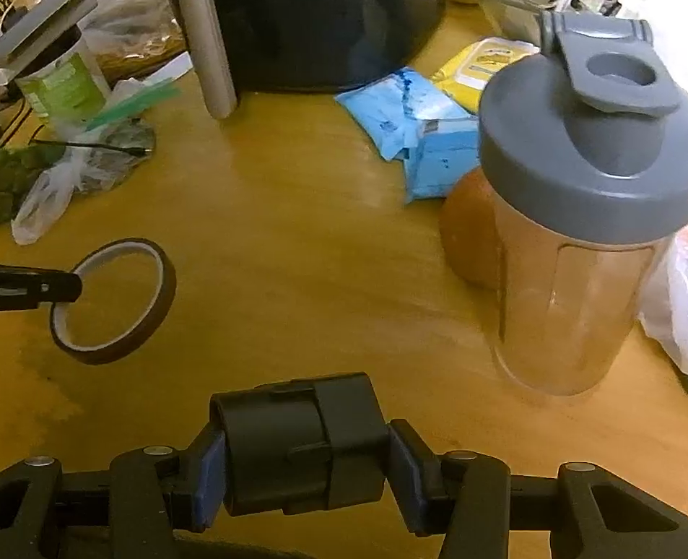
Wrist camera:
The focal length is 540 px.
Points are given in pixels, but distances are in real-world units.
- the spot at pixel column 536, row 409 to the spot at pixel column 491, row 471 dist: 21.4 centimetres.
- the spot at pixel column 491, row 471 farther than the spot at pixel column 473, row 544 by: 2.3 centimetres.
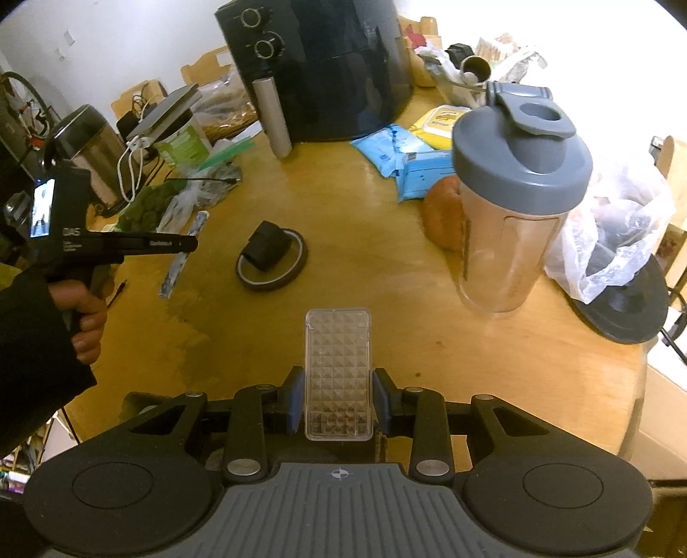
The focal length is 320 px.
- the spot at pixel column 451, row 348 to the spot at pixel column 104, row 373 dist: 45.2 centimetres.
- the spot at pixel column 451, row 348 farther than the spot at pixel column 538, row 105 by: 15.6 centimetres.
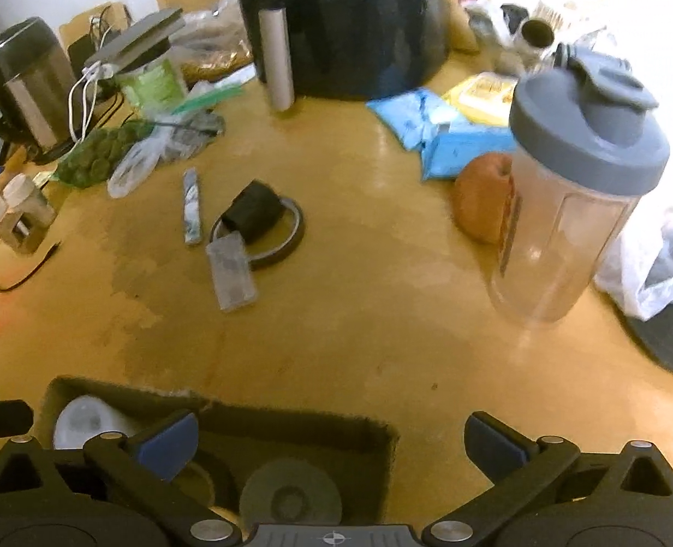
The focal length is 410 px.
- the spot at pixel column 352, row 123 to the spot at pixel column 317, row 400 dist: 33.8 centimetres.
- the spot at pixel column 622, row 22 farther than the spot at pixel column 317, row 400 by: 10.9 centimetres.
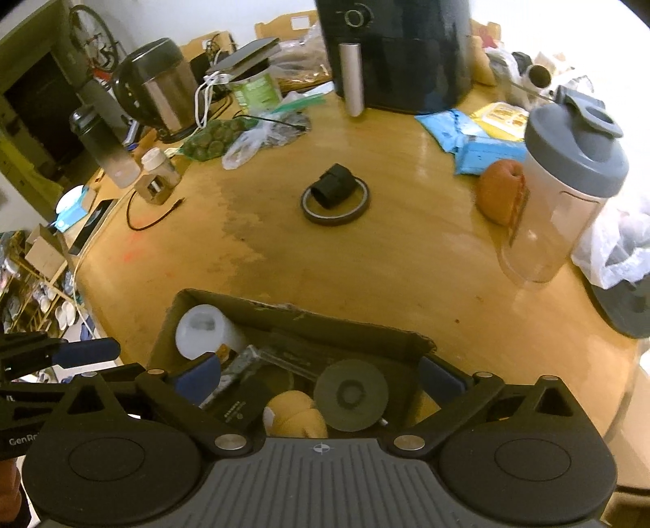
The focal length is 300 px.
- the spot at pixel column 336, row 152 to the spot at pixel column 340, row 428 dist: 38.9 centimetres.
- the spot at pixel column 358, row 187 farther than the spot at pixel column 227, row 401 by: 13.9 centimetres.
